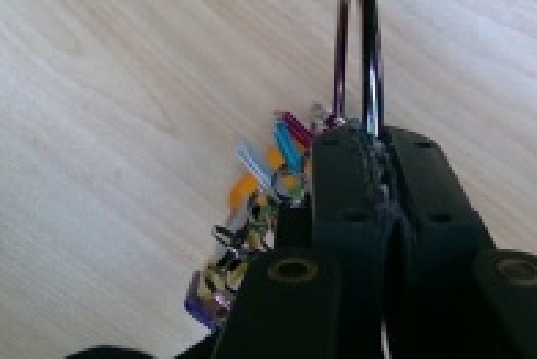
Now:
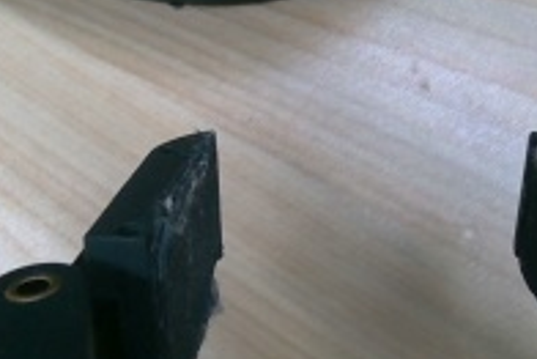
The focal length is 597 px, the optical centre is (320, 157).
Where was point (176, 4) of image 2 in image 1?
out of view
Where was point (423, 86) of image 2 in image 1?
out of view
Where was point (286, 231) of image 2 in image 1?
[209, 47]
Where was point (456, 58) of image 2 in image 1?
out of view
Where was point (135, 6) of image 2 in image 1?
out of view
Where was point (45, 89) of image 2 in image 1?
out of view
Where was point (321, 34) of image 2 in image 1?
out of view
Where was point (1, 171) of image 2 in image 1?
out of view
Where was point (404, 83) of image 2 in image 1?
out of view
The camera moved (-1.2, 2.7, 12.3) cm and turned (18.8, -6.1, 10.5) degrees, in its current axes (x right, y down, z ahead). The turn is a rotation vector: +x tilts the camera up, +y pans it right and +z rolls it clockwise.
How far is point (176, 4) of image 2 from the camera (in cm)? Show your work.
Same point in image 1: out of view, so can't triangulate
Depth ≈ 13.7 cm
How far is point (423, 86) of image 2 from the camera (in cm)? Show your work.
Same point in image 1: out of view, so can't triangulate
Depth ≈ 13.5 cm
